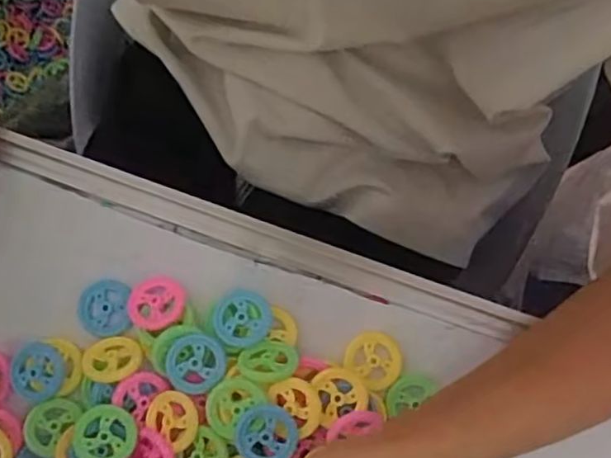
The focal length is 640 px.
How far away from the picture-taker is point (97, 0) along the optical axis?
54.3 centimetres

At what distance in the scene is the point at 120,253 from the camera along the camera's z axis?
0.350 meters

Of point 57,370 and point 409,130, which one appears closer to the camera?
point 57,370

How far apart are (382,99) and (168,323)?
0.204 m

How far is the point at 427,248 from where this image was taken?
0.465 m

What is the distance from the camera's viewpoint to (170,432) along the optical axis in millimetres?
308

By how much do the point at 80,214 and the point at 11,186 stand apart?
1.65 inches

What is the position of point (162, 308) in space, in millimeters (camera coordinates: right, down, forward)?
(-74, 42, 326)

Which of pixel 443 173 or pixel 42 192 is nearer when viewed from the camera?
pixel 42 192

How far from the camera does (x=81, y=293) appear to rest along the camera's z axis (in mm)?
337

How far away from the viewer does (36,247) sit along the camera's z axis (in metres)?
0.345

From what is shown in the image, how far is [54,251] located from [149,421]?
0.108 metres

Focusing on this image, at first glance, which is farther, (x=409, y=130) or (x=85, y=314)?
(x=409, y=130)

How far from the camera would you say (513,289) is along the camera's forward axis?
2.014ft

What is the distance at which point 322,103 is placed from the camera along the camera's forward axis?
0.429 meters

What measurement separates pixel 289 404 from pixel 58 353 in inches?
4.89

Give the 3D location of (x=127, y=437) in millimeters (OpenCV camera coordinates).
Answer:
(-87, 102, 302)

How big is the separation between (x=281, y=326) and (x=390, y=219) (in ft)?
0.503

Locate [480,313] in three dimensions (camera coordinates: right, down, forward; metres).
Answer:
(0.092, 0.045, 0.330)

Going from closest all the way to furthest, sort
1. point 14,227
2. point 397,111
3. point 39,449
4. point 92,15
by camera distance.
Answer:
point 39,449, point 14,227, point 397,111, point 92,15

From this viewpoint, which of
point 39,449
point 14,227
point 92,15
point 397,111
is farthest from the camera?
point 92,15

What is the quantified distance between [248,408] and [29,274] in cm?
14.2

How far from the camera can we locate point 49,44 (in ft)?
2.942
